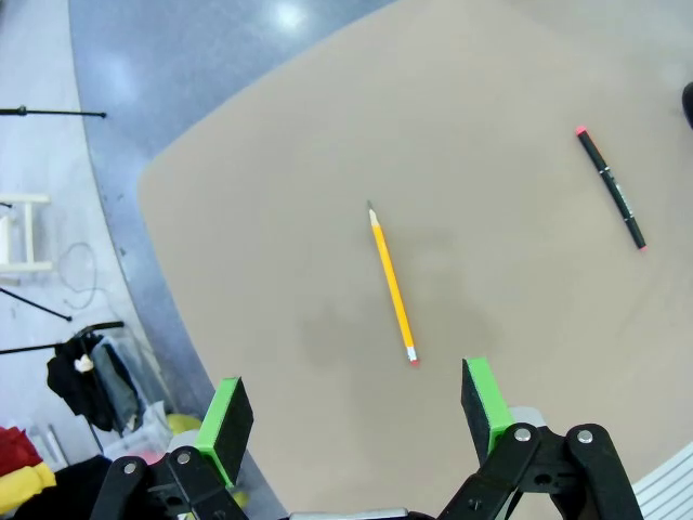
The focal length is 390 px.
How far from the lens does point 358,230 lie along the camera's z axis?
377 mm

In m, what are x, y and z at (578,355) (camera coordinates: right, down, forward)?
(0.219, 0.084, 0.330)

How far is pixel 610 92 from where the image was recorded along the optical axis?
0.321 m

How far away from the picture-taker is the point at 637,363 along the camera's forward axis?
1.032 feet

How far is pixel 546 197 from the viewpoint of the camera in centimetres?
33.9

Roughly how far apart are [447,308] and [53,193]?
7.328 ft

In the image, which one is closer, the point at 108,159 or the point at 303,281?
the point at 303,281

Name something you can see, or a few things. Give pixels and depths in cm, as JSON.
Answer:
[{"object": "yellow pencil", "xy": [392, 286], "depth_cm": 36.4}]

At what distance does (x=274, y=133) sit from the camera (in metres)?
0.399

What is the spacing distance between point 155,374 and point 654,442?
172.7cm

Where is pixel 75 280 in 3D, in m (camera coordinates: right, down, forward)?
(-1.393, 0.056, 1.642)

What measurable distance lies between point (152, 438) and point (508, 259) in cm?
150.9

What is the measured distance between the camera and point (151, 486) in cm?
9.0

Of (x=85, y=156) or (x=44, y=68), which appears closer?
(x=85, y=156)

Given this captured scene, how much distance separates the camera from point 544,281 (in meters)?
0.339

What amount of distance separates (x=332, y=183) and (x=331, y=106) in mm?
84

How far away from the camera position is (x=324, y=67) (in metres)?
0.388

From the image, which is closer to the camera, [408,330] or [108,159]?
[408,330]
